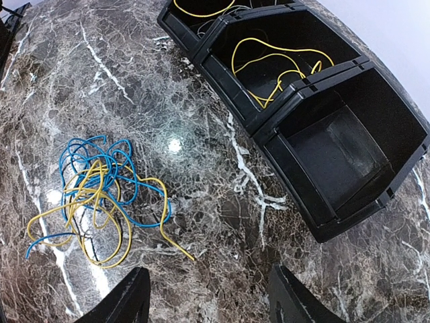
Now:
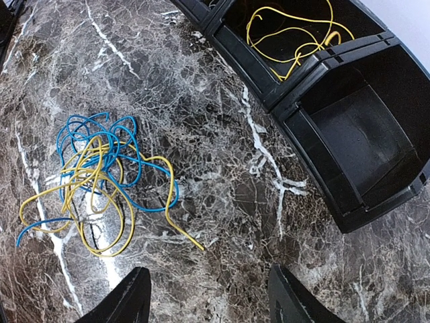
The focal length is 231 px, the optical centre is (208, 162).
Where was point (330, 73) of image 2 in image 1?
[305, 101]
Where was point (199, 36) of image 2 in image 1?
[188, 62]
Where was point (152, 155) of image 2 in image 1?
[147, 176]
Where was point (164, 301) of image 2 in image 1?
[159, 306]
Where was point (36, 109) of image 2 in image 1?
[35, 129]
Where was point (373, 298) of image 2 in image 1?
[352, 301]
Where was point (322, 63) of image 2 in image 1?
[297, 93]
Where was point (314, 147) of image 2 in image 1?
[291, 167]
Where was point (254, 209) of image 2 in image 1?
[239, 223]
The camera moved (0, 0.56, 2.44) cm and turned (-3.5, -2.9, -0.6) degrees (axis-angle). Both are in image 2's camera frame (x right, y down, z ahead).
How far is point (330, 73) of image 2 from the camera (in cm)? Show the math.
In image 1: (305, 101)
Lens distortion: too large to triangulate
Estimated depth ~ 15.2 cm
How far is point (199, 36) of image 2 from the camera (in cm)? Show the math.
In image 1: (188, 62)
Lens distortion: too large to triangulate
Estimated depth ~ 26.6 cm
